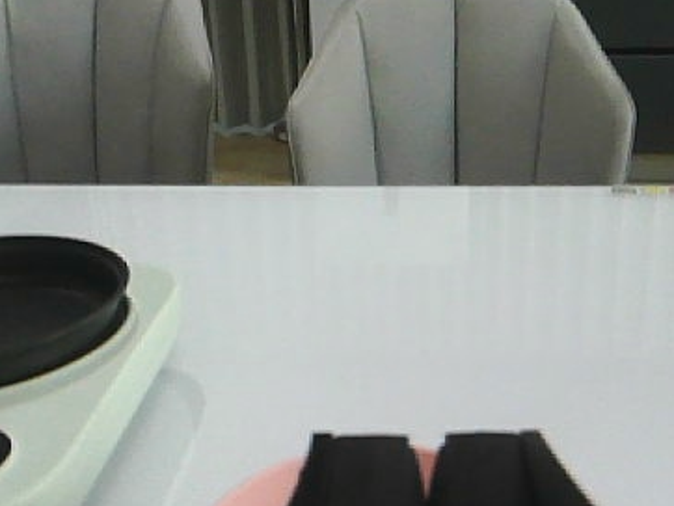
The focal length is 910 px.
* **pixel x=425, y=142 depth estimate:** 1.31 m.
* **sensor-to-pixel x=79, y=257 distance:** 0.56 m.
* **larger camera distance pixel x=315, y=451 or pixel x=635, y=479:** Pixel x=635, y=479.
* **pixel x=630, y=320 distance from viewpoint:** 0.63 m.
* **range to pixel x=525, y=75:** 1.26 m.
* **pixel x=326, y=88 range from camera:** 1.24 m.
